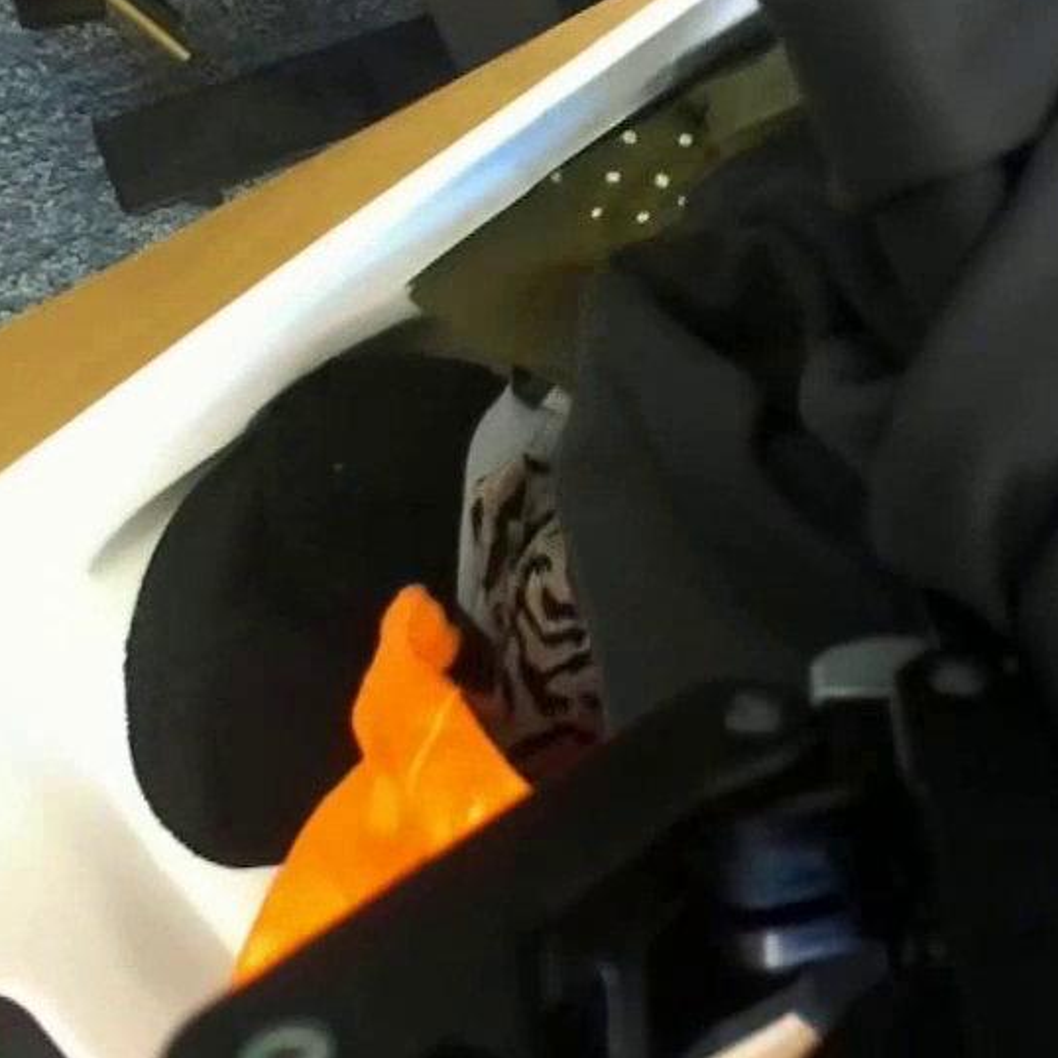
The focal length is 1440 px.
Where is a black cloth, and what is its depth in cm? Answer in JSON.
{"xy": [311, 526], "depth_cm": 42.8}
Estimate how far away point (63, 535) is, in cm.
40.6
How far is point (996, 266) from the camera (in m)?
0.139
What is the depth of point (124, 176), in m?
1.111
